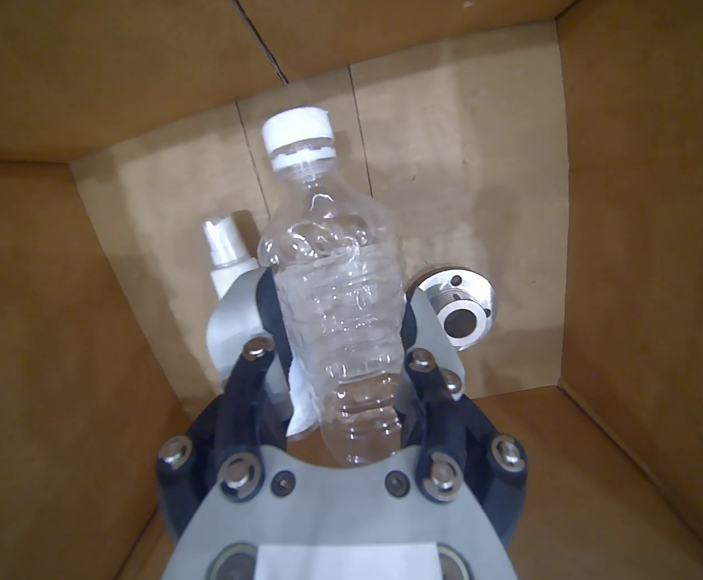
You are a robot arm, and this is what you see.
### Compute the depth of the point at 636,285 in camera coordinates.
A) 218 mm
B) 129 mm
B) 129 mm

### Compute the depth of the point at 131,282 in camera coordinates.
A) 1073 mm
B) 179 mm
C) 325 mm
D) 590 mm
B) 179 mm

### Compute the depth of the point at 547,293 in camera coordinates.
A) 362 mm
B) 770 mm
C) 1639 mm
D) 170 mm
D) 170 mm

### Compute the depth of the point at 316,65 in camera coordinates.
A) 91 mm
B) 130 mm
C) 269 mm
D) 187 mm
B) 130 mm

